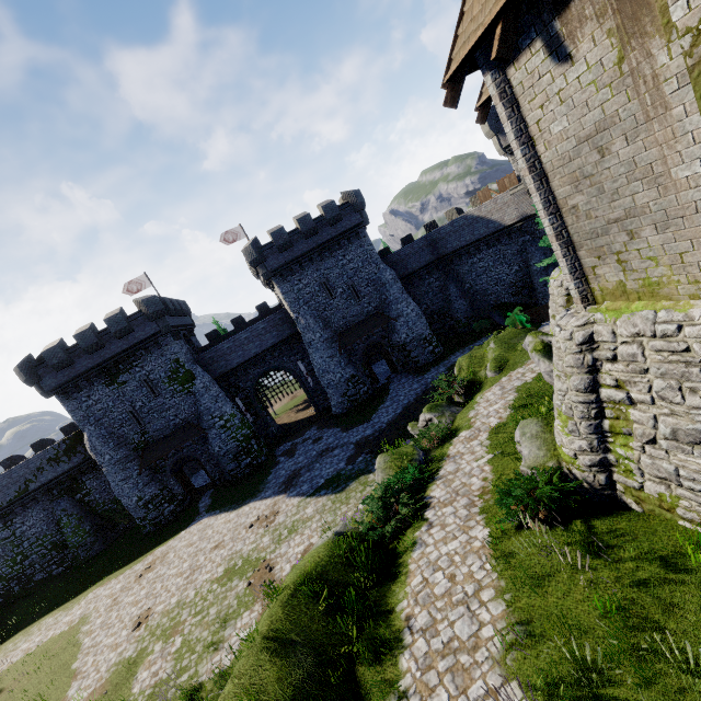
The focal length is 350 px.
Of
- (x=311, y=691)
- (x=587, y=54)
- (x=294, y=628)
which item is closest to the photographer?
(x=587, y=54)

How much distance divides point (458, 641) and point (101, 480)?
1426 inches

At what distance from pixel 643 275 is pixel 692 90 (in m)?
2.87

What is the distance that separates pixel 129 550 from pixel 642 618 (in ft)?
112

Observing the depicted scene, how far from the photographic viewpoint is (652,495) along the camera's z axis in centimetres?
743

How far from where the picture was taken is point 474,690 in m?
6.30

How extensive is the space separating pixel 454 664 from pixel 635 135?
9801mm

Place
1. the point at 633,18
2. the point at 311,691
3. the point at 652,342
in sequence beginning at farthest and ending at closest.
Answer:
the point at 311,691, the point at 652,342, the point at 633,18

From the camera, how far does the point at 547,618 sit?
671cm

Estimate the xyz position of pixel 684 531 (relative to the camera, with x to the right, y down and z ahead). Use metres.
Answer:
(6.26, 3.40, 6.57)

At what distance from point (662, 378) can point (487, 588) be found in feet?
18.5

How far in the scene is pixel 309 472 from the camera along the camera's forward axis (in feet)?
80.2

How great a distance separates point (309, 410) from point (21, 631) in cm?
2728

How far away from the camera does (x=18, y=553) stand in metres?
31.5

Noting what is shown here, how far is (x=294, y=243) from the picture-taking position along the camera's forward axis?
30797 mm

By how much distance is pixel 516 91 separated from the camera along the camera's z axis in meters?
6.68

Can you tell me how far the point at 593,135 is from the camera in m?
5.90

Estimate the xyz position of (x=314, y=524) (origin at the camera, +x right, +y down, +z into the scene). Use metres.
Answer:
(-1.87, 9.14, 18.45)

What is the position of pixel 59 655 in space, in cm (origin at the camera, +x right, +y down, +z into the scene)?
(-1610, 1689, 1941)

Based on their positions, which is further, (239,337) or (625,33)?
(239,337)

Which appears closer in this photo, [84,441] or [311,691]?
[311,691]

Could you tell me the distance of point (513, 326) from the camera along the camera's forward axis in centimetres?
2350

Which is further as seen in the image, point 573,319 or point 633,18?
point 573,319
